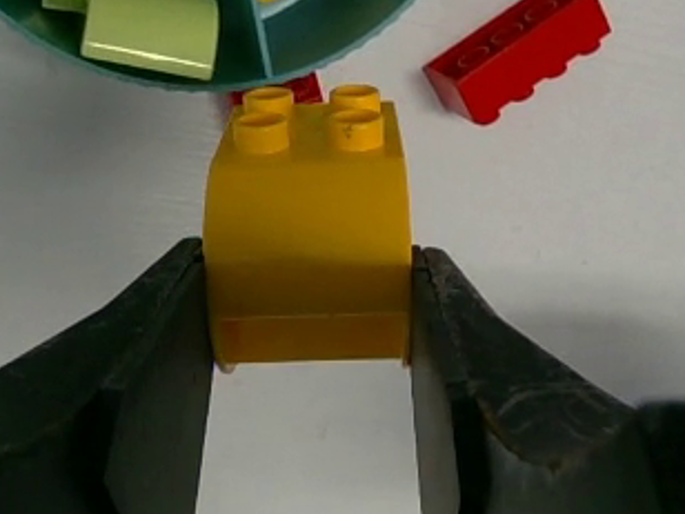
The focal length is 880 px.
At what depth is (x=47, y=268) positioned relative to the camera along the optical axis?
0.324 m

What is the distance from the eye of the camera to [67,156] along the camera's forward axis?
1.018ft

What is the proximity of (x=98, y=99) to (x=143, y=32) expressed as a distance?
10.4 centimetres

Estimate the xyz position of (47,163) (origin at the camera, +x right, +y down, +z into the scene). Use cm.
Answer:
(-10.5, -3.3, 30.9)

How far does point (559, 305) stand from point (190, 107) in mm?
193

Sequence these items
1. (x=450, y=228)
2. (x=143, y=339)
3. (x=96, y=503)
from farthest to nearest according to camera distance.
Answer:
(x=450, y=228)
(x=143, y=339)
(x=96, y=503)

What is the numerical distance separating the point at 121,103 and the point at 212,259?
0.183 meters

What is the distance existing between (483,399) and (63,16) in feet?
0.604

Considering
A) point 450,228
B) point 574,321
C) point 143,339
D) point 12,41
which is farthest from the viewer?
point 574,321

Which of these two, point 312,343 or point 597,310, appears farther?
point 597,310

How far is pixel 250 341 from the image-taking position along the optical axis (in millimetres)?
152

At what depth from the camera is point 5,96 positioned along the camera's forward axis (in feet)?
0.971

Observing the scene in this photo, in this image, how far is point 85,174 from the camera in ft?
1.032

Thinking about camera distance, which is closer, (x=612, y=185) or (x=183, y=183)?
(x=183, y=183)

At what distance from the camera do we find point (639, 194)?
15.43 inches

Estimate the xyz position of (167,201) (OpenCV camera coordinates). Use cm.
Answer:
(-6.5, -2.1, 32.8)

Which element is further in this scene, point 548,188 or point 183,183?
point 548,188

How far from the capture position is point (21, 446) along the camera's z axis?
0.066m

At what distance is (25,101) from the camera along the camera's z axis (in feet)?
0.979

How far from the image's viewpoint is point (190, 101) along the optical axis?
31.5 centimetres

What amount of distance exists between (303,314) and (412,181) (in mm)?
212

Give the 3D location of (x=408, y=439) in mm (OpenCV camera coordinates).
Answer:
(30, 81, 405)

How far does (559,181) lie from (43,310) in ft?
0.713
